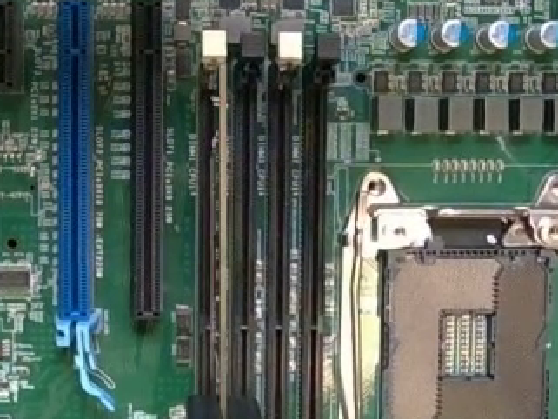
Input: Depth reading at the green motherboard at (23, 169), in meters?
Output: 0.193
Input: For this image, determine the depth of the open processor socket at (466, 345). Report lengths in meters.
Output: 0.221
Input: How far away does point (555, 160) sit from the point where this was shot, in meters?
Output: 0.221
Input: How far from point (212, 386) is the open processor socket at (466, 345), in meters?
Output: 0.078
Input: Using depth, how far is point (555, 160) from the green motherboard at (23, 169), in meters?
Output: 0.160
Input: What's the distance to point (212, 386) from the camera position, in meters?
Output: 0.209
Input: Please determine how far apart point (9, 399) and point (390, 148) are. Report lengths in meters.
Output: 0.137
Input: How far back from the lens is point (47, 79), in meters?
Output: 0.192
